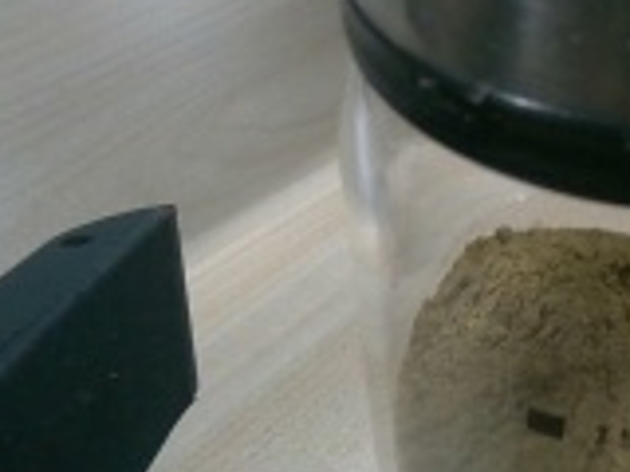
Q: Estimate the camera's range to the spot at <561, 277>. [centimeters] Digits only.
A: 8.8
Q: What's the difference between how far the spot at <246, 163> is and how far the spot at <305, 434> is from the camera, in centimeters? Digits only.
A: 7.2
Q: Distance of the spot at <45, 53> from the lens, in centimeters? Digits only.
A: 32.3
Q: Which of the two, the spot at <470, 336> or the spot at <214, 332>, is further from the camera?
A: spot at <214, 332>
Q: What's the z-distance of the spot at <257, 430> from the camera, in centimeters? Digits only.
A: 19.9
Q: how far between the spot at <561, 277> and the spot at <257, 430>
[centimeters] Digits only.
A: 12.3
